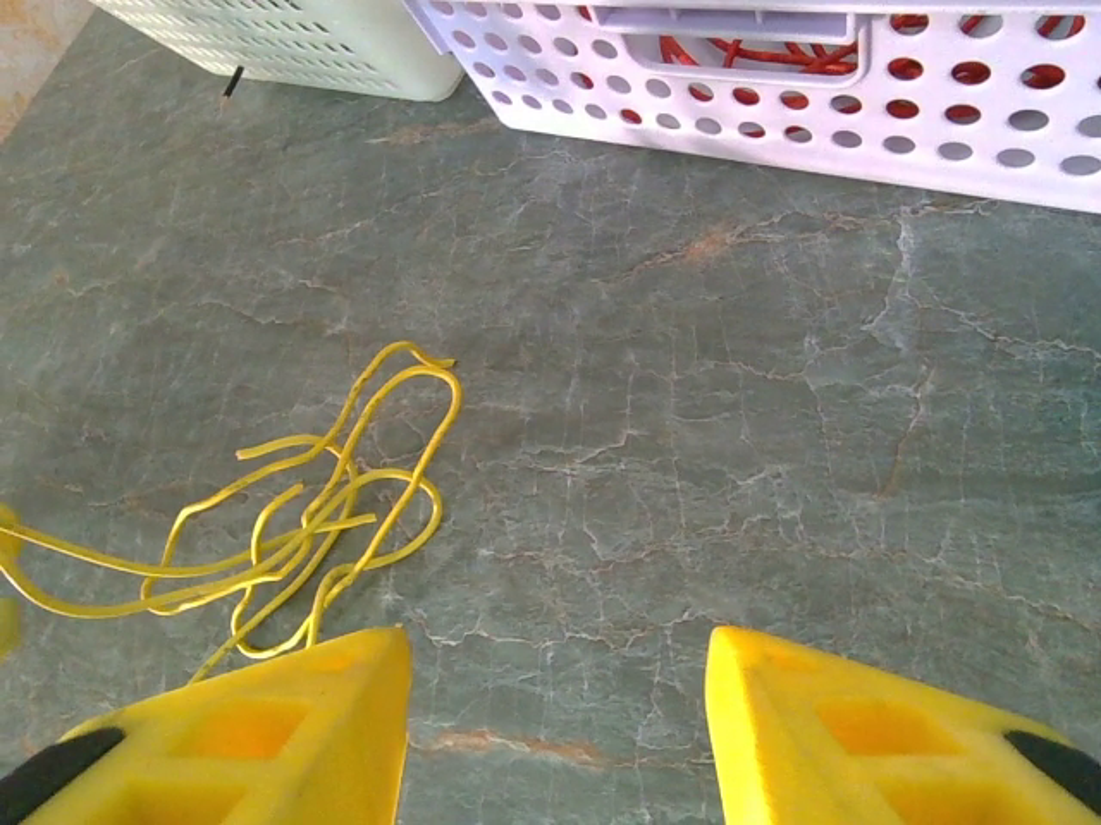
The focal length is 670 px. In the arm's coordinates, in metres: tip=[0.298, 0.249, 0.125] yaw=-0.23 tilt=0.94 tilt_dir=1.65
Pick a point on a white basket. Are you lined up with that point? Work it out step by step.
White basket: at (559, 69)
Going straight down, the gripper lands at: (711, 684)
Offset right in the image ≈ -0.023 m
Offset up in the image ≈ 0.194 m
Image right, in the arm's axes = (cos(yaw), sin(yaw)) = (cos(-0.23), sin(-0.23)) = (0.974, -0.228)
Image up, in the arm's axes = (-sin(yaw), cos(yaw)) = (0.228, 0.974)
Move = offset right × image right + offset up × image up = -0.023 × (0.974, -0.228) + 0.194 × (0.228, 0.974) = (0.022, 0.194) m
Target = tip + move = (0.298, 0.249) + (0.022, 0.194) = (0.320, 0.443) m
Length of the move = √(0.022² + 0.194²) = 0.195 m
Lined up (within 0.02 m)? 0.195 ≥ 0.02, so no
